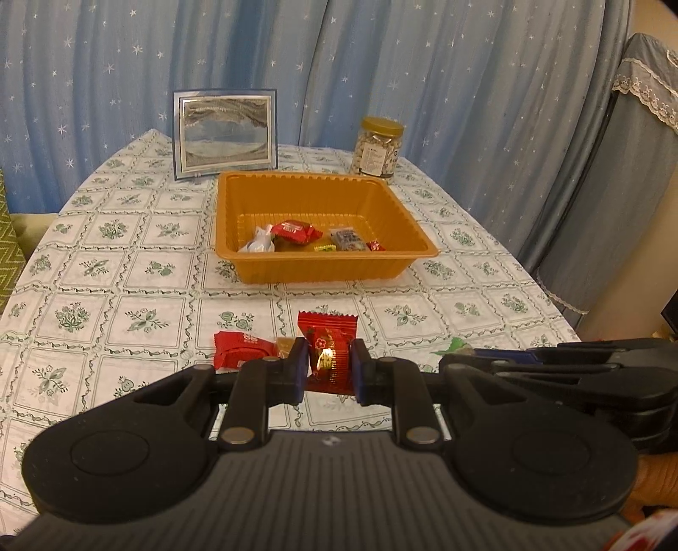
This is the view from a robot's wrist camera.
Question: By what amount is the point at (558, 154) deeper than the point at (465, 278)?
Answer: Around 55.6 cm deeper.

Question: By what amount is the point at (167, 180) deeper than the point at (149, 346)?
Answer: Around 26.0 cm deeper.

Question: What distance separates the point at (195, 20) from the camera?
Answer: It's roughly 55.8 cm from the lens.

